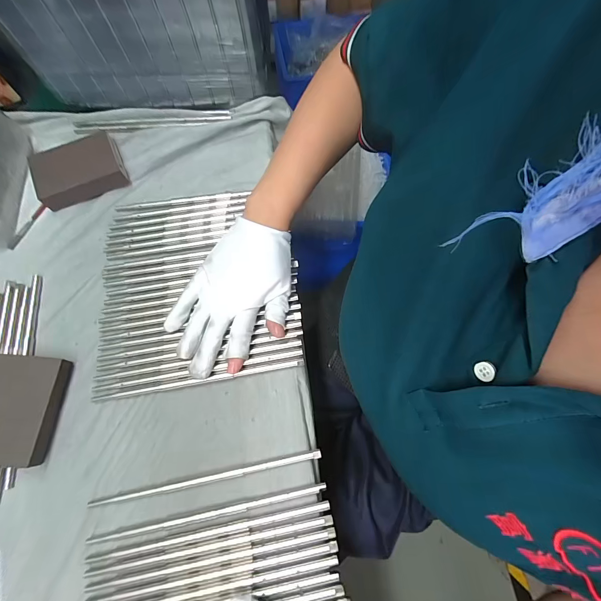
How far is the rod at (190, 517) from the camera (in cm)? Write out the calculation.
Edges: (85, 541), (323, 488)
True size ≈ 21.7 cm
Size in the image = √((323 - 85)² + (541 - 488)²) = 244 px
Focal length ≈ 320 px
Distance from the camera = focal length × true size / size in the image = 320 × 21.7 / 244 = 28.5 cm
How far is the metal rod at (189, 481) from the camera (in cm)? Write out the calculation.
Edges: (87, 505), (320, 453)
True size ≈ 21.9 cm
Size in the image = √((320 - 87)² + (505 - 453)²) = 239 px
Distance from the camera = focal length × true size / size in the image = 320 × 21.9 / 239 = 29.3 cm
